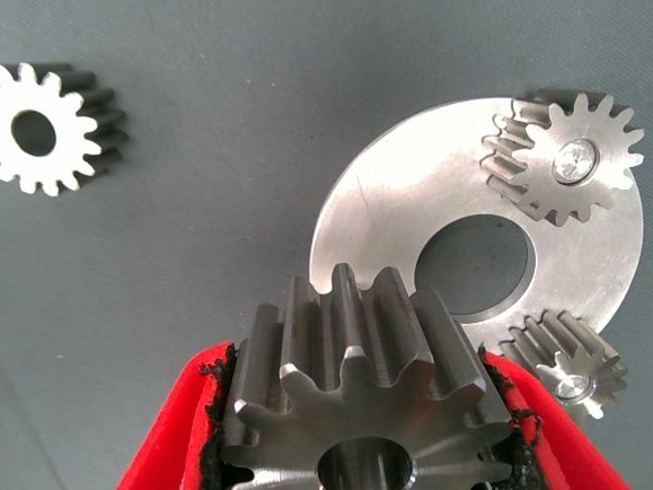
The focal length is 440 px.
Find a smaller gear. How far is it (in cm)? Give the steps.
Position in the image: (558, 162)
Endpoints: (557, 103), (570, 214)
Size in the image = sqrt((570 - 557)^2 + (214 - 103)^2) = 112 px
Physical size: about 3.6 cm
Depth = focal length * physical size / size in the image = 440 * 3.6 / 112 = 14.1 cm
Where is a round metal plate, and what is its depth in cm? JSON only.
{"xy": [418, 178], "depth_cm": 16.6}
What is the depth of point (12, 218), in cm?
17.9
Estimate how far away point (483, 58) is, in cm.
15.7
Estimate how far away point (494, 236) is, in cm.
18.4
